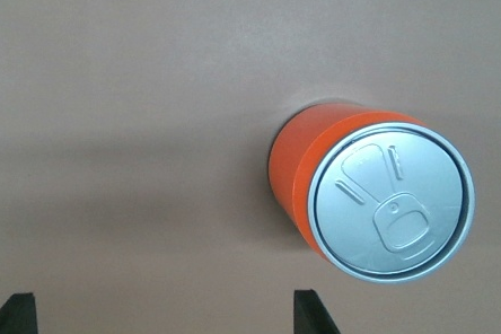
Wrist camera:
**Question:** Determine the axial distance between the fingertips and the orange can at pixel <376, 190>. Give it in cm. Digits only.
**Answer:** 26.7

**Question:** can u tell if the orange can at pixel <376, 190> is left or right of gripper
**Answer:** right

